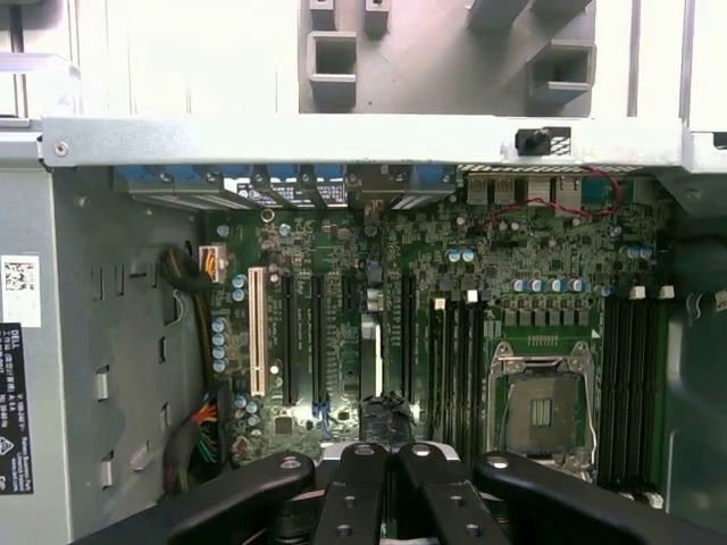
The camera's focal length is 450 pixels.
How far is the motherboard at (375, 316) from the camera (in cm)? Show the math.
Physical span ≈ 31.4 cm
Edges: (211, 306), (658, 335)
Span in pixels = √((658 − 211)² + (335 − 306)²) = 448 px
Distance from the camera = focal length × physical span ÷ span in pixels = 450 × 31.4 ÷ 448 = 31.5 cm
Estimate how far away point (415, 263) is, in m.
0.308
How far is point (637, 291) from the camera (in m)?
0.295
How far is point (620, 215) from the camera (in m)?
0.310
